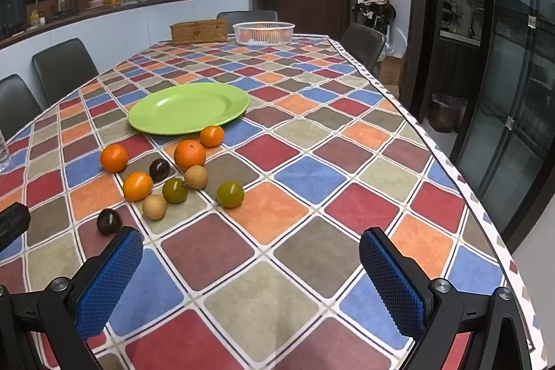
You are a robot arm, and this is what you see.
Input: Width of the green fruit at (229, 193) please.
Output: 2.8 centimetres
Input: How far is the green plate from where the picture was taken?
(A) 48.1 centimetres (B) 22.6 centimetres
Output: A
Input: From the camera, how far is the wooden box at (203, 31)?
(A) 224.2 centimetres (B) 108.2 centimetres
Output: B
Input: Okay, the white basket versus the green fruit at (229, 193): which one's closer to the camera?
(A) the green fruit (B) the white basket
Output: A
